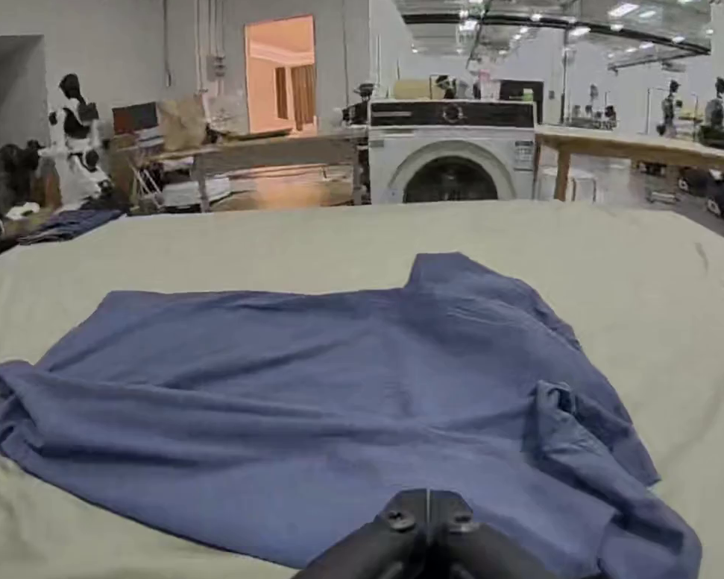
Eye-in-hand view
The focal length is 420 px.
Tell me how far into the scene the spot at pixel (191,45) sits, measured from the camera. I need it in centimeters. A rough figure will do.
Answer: 525 centimeters
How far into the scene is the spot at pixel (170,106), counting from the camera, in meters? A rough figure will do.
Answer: 1.57 meters
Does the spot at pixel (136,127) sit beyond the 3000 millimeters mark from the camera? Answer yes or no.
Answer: yes
